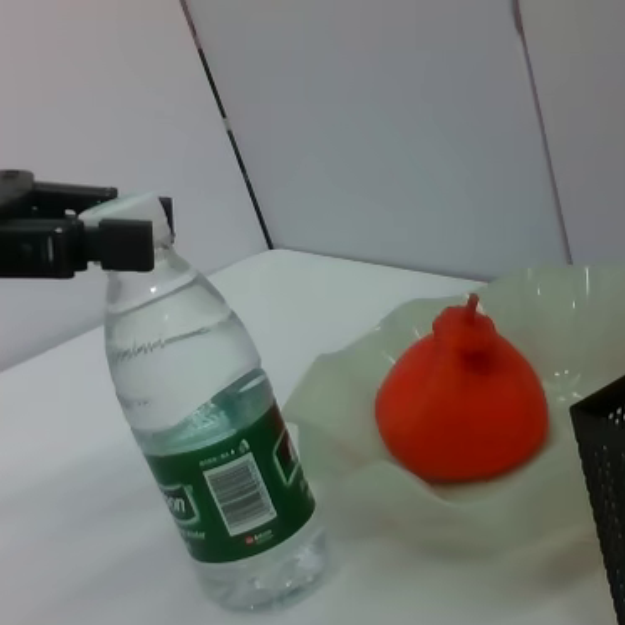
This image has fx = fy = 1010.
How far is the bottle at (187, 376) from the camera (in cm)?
42.5
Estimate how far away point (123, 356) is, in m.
0.41
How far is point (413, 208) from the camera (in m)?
0.76
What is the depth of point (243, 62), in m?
0.85
